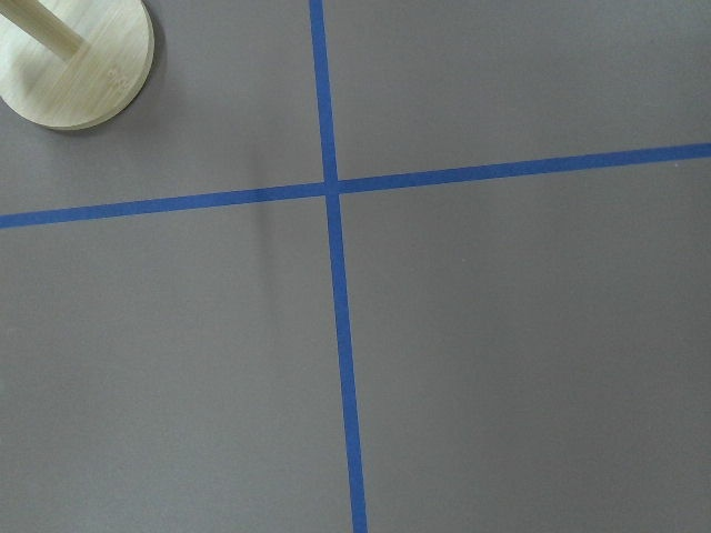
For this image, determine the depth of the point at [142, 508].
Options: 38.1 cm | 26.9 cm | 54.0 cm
38.1 cm
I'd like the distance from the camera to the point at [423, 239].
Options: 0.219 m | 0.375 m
0.375 m
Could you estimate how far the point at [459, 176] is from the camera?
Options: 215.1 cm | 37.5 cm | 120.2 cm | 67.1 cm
37.5 cm
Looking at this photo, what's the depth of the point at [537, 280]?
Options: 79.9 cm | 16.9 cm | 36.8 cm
36.8 cm
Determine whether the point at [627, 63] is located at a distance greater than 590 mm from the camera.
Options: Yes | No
No
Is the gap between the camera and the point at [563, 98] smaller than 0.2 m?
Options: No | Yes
No
